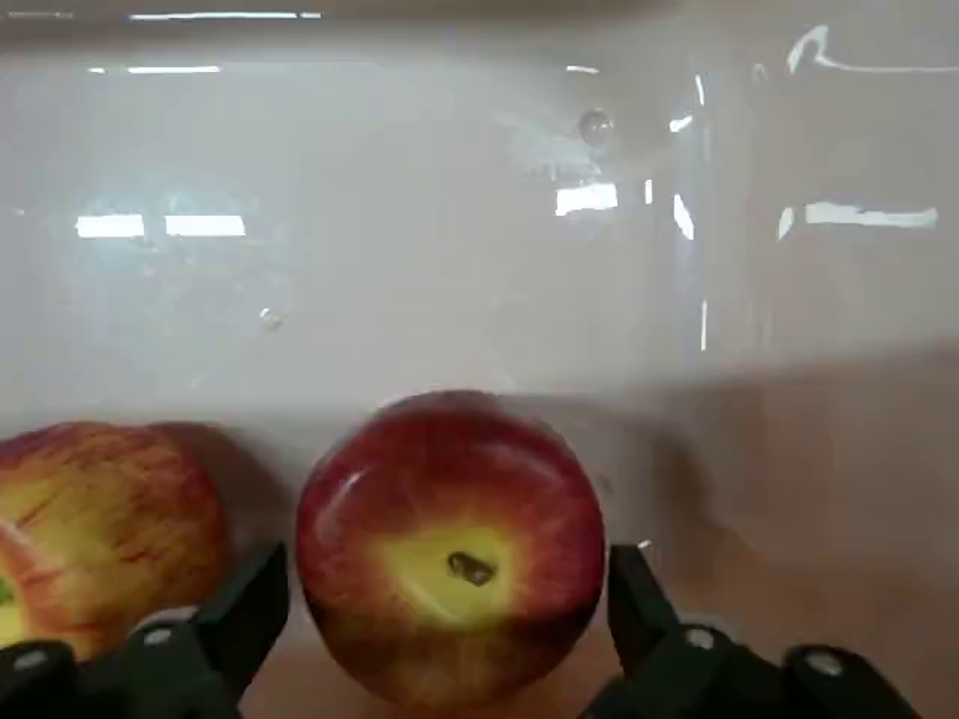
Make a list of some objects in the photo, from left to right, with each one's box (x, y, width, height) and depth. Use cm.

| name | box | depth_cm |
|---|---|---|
| red apple | [0, 422, 229, 237] | 13.4 |
| red apple | [297, 391, 307, 318] | 11.6 |

